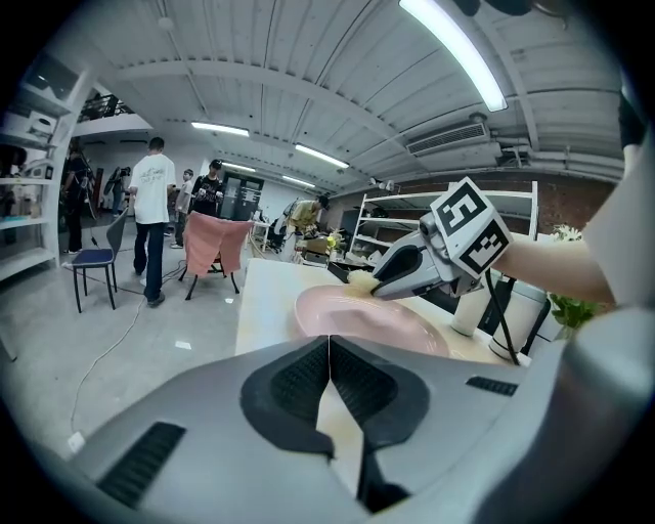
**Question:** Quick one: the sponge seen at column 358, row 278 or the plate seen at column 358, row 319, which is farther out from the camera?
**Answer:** the plate

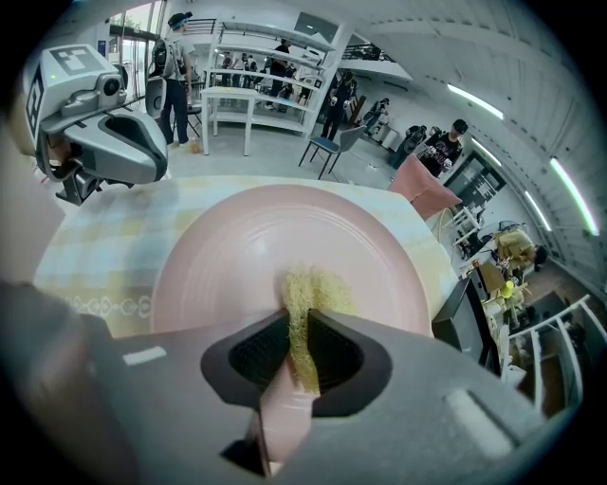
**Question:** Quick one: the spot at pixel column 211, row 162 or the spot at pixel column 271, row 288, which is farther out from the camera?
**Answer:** the spot at pixel column 211, row 162

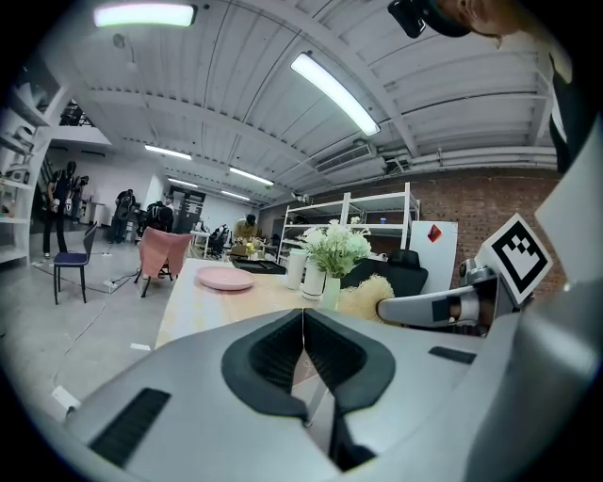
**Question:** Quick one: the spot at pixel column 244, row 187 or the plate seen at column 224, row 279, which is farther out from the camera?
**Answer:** the spot at pixel column 244, row 187

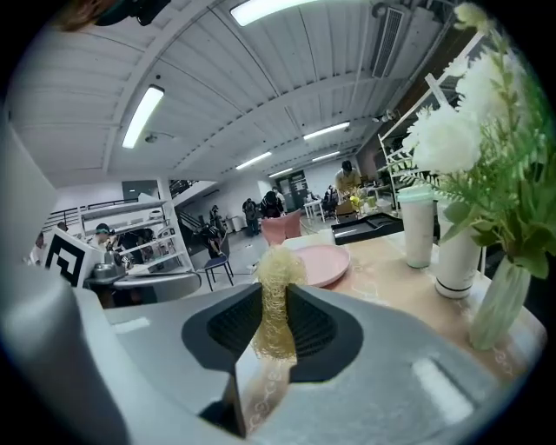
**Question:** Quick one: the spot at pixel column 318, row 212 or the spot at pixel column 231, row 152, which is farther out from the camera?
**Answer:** the spot at pixel column 318, row 212

